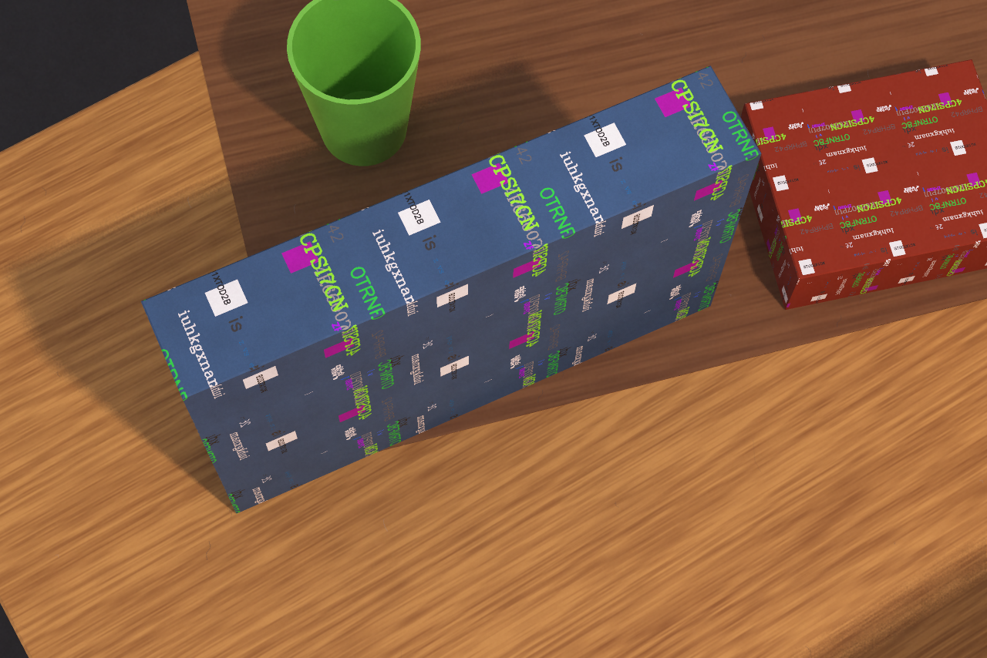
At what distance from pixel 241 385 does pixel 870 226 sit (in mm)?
400

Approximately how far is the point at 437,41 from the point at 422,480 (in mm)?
292

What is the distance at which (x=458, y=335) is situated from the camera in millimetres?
928

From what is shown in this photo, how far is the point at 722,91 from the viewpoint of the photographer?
89.9 cm

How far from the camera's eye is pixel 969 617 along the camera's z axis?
101.3cm

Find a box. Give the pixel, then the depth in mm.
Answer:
(872,182), 1056 mm

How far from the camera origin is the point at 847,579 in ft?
3.347

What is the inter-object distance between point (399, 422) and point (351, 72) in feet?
0.769

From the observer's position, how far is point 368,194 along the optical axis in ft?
3.621

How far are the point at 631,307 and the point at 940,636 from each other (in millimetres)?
255

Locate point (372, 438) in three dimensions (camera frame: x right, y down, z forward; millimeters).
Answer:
(-69, 62, 1016)

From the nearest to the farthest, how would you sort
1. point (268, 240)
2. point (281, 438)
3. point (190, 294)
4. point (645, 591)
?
1. point (190, 294)
2. point (281, 438)
3. point (645, 591)
4. point (268, 240)

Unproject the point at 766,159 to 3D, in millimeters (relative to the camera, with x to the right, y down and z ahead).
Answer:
(162, -100, 1060)

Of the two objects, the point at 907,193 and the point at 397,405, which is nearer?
the point at 397,405

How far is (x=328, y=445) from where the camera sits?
0.993 metres

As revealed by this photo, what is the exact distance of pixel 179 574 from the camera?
3.338ft

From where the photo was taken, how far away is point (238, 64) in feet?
3.725

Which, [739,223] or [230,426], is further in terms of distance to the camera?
[739,223]
